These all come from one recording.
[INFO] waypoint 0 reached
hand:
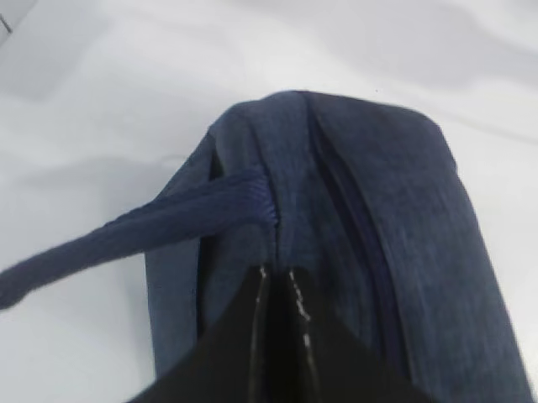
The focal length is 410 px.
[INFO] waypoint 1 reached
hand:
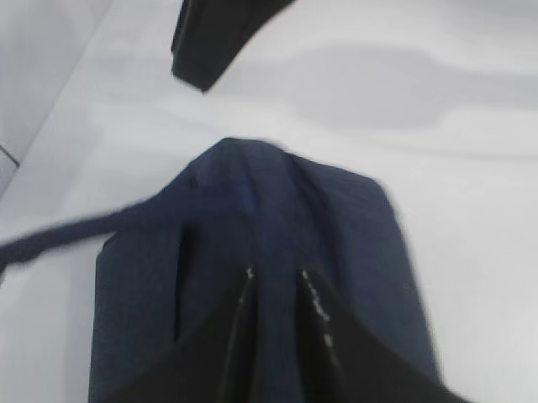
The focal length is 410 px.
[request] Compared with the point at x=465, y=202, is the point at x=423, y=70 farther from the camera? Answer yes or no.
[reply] Yes.
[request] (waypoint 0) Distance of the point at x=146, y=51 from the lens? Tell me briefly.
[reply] Looks like 0.417 meters.
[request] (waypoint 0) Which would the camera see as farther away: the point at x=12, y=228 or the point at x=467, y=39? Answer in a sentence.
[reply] The point at x=467, y=39 is the more distant one.
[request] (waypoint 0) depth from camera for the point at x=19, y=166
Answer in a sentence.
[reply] I'd estimate 0.365 meters.
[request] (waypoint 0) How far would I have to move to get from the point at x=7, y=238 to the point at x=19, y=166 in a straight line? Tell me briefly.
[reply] roughly 0.064 meters
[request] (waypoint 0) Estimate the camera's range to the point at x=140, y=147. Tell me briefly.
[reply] About 0.382 meters from the camera.
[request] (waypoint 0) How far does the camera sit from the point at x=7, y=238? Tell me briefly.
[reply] 0.340 meters from the camera.
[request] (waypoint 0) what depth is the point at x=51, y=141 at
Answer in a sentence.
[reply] It's 0.375 meters away.
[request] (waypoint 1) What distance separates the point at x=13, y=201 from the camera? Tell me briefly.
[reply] Maybe 0.414 meters.
